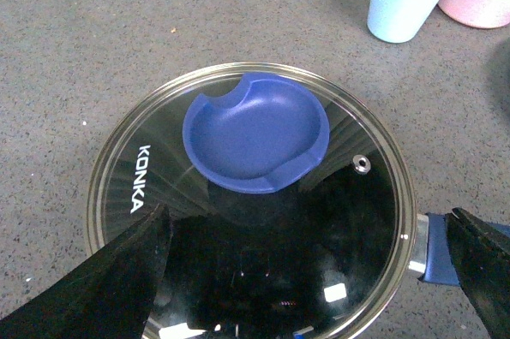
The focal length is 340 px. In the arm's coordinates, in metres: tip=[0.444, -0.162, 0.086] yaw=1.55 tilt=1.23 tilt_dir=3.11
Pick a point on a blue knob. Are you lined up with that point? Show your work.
Blue knob: pixel (255, 133)
Spot straight below the gripper: (270, 330)
Gap right in the picture ~ -0.015 m
Gap up in the picture ~ 0.050 m
Picture right, in the arm's axes = (cos(yaw), sin(yaw)) = (cos(1.55), sin(1.55)) = (0.021, 1.000)
Picture up, in the arm's axes = (-sin(yaw), cos(yaw)) = (-1.000, 0.021)
Move = gap right * picture right + gap up * picture up = -0.015 * (0.021, 1.000) + 0.050 * (-1.000, 0.021) = (-0.050, -0.014) m
Target = tip + move = (0.444, -0.162) + (-0.050, -0.014) = (0.394, -0.176) m
Distance to move = sqrt((-0.050)**2 + (-0.014)**2) = 0.052 m
Lined up (within 0.02 m)? 0.052 >= 0.02, so no
